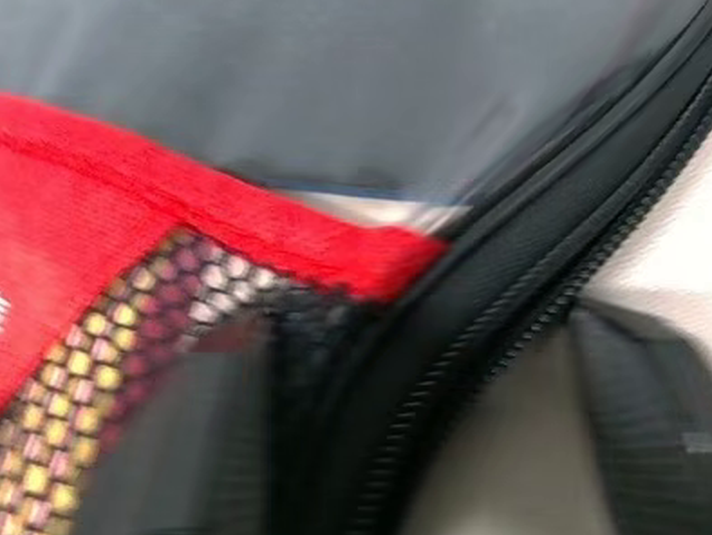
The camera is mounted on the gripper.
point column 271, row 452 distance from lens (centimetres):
8.7
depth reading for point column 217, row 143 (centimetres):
11.2
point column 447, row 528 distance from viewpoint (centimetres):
10.2
